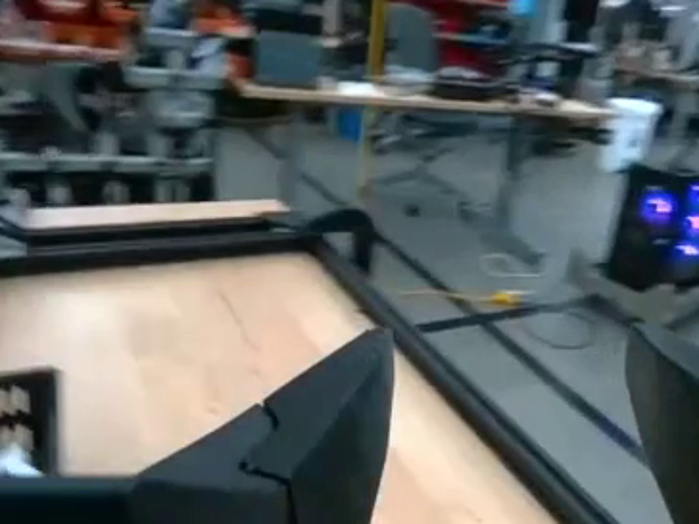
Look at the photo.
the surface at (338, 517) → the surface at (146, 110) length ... 3.03 meters
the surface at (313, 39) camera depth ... 2.84 meters
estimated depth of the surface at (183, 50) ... 2.89 meters
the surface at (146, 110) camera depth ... 2.89 meters
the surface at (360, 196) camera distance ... 3.95 meters
